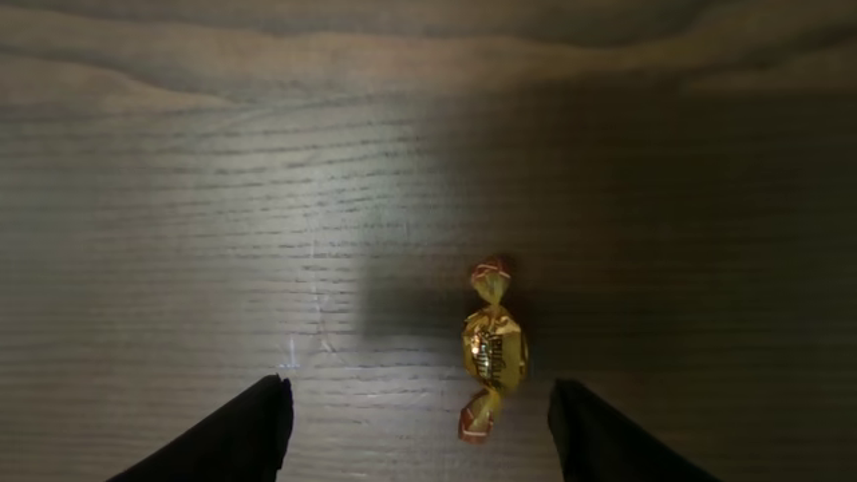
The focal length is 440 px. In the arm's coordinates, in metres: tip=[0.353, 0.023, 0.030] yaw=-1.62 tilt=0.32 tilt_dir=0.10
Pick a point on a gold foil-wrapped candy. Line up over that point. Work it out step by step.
Gold foil-wrapped candy: pixel (492, 351)
Spot straight below the gripper: (435, 315)
Gap right in the image ≈ 0.017 m
Gap up in the image ≈ -0.005 m
Image right, in the arm's axes = (cos(yaw), sin(yaw)) = (cos(-1.62), sin(-1.62)) = (-0.049, -0.999)
Image up, in the arm's axes = (-sin(yaw), cos(yaw)) = (0.999, -0.049)
Move = gap right * image right + gap up * image up = 0.017 * (-0.049, -0.999) + (-0.005) * (0.999, -0.049) = (-0.006, -0.017) m
Target = tip + move = (0.353, 0.023) + (-0.006, -0.017) = (0.347, 0.006) m
Distance to move = sqrt((-0.006)^2 + (-0.017)^2) = 0.018 m
Lined up to begin with (within 0.02 m)? 0.018 < 0.02, so yes
